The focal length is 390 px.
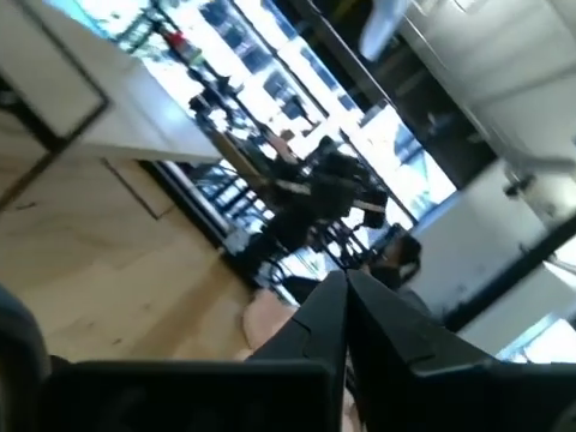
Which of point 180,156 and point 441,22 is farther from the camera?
point 441,22

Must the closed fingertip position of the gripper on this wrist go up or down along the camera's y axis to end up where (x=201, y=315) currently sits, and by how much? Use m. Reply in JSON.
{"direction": "down", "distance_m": 0.113}

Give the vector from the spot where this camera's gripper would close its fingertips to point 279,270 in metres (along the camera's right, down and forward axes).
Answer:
(-0.034, 0.092, 0.693)

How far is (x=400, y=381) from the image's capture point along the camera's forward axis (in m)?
0.061

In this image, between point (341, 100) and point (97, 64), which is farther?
point (341, 100)

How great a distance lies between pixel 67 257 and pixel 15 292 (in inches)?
3.20

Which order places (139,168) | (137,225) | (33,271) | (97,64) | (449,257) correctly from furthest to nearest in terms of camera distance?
(449,257) > (139,168) > (137,225) > (97,64) > (33,271)

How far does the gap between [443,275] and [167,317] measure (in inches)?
136.00

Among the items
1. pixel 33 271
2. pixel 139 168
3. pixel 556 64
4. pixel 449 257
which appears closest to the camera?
pixel 33 271

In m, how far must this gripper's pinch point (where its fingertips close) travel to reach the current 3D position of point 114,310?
0.354

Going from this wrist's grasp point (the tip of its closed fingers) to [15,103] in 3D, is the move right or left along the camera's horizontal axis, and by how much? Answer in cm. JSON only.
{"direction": "left", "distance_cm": 16.4}

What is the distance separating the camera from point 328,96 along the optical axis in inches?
142.25

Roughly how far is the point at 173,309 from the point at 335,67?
348.4cm

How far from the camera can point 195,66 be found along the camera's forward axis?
378.6cm

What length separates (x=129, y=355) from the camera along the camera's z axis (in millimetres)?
368

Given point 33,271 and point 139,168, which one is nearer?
point 33,271

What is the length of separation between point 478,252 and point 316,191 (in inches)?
131.51

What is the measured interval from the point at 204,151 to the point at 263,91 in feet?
11.149

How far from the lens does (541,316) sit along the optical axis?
329.1cm

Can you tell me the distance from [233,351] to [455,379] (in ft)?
1.713

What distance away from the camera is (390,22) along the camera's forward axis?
122.77 inches

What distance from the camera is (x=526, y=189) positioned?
3345mm

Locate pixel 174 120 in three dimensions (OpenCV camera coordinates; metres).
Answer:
(-0.144, -0.122, 0.509)

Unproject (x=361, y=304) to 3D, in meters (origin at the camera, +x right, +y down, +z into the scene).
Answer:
(0.016, 0.019, 0.082)

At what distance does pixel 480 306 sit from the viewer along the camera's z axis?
74.2 centimetres

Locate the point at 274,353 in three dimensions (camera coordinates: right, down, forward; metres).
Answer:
(-0.002, 0.022, 0.061)

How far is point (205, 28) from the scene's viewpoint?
374.4 centimetres
